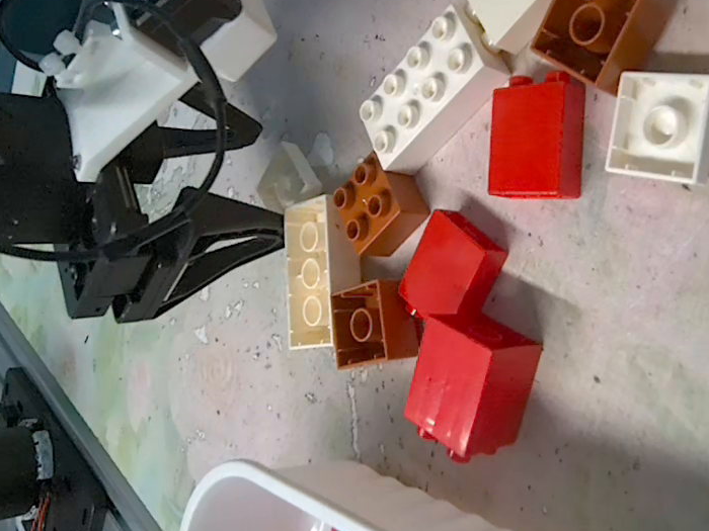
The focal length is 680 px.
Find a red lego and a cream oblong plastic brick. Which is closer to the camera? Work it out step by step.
Red lego: at (477, 361), depth ≈ 24.0 cm
Cream oblong plastic brick: at (429, 96), depth ≈ 28.5 cm
Comparison: 24.0 < 28.5
Answer: red lego
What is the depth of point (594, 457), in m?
0.241
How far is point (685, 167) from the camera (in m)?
0.221
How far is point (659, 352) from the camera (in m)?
0.229
